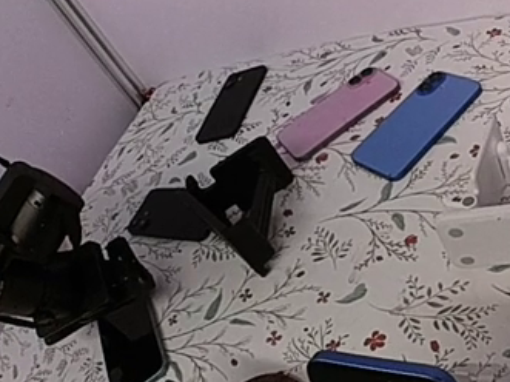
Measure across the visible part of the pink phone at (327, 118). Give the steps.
Real size ≈ 14.7 cm
Opposite edges: (286, 148), (389, 75)
Size in pixels = sqrt((389 - 286)^2 + (148 - 75)^2) = 126 px
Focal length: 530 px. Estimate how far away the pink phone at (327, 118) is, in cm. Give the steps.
Distance from the camera = focal length * real size / size in pixels = 530 * 14.7 / 126 = 61.8 cm
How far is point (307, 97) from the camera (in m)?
0.653
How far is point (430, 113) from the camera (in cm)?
52.0
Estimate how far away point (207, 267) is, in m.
0.528
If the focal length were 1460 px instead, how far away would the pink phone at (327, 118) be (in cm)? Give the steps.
Distance from the camera = focal length * real size / size in pixels = 1460 * 14.7 / 126 = 170.3 cm
